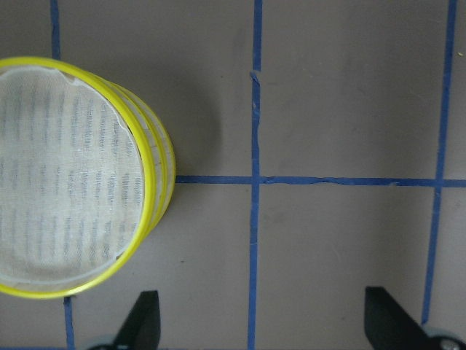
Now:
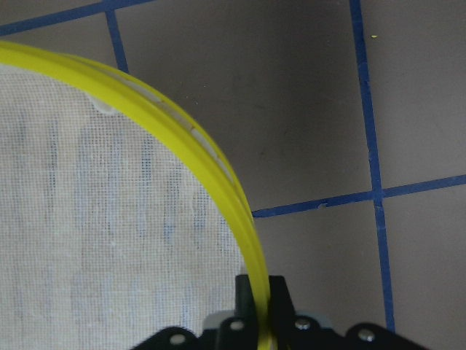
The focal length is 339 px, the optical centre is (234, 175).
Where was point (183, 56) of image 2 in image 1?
[309, 36]
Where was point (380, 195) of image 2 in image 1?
[440, 184]
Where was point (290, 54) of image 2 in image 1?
[394, 53]
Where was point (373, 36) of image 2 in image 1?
[460, 54]
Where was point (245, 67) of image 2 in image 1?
[356, 55]
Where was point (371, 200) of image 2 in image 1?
[433, 187]
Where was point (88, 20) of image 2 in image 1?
out of view
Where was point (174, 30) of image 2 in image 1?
[307, 13]
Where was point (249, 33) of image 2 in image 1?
[366, 29]
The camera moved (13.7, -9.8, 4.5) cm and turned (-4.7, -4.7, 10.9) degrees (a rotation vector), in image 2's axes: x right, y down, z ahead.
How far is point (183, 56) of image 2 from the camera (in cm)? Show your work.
Match in image 1: (309, 36)
Lens distortion: small
With the camera's turn undone = (309, 36) rotated by (4.7, 4.7, -10.9) degrees = (310, -16)
Shift in x = 310 - 183 = 127 px
Pixels from centre = 310 - 234 = 76 px
Depth = (focal length × move right - pixels from centre × move ahead) / shift = (339 × 13.7 - 76 × 4.5) / 127 = (4644.3 - 342) / 127 = 4302.3 / 127 = 33.9 cm
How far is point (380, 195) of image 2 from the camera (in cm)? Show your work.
Match in image 1: (440, 184)
Lens distortion: small
With the camera's turn undone = (440, 184) rotated by (4.7, 4.7, -10.9) degrees = (477, 112)
Shift in x = 477 - 380 = 97 px
Pixels from centre = 477 - 234 = 243 px
Depth = (focal length × move right - pixels from centre × move ahead) / shift = (339 × 13.7 - 243 × 4.5) / 97 = (4644.3 - 1093.5) / 97 = 3550.8 / 97 = 36.6 cm
